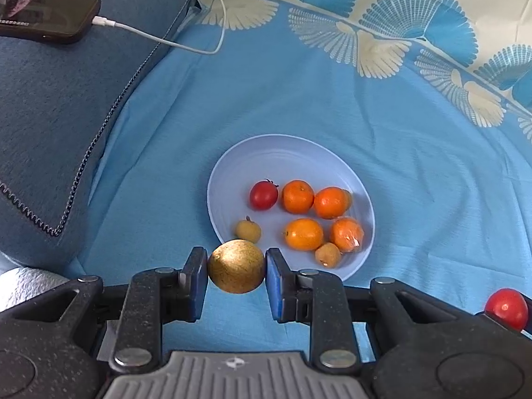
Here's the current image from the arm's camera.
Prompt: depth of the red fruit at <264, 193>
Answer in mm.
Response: Approximately 375 mm.

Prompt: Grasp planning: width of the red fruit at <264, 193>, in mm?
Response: Something like 31 mm.

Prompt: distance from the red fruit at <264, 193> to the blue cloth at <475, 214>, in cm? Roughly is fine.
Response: Roughly 35 cm.

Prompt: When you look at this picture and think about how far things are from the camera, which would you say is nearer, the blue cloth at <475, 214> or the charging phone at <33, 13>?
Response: Pretty sure it's the charging phone.

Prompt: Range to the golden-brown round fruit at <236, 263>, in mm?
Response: Depth: 130 mm.

